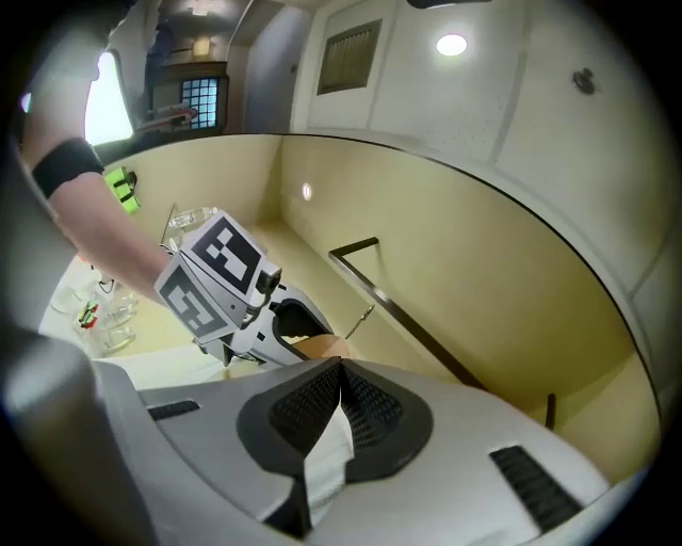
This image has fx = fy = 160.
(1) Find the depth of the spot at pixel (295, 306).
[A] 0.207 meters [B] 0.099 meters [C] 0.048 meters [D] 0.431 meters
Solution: A
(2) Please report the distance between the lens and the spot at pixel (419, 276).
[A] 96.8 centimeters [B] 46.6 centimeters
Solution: B
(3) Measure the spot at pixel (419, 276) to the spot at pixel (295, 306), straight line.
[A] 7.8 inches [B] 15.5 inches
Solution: B
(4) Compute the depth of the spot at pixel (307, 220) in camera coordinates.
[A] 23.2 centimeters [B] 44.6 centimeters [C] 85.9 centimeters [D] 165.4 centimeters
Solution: C
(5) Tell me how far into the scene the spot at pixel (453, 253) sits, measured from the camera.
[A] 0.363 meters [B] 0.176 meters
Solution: A
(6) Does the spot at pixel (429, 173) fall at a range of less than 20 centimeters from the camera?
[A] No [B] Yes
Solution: A
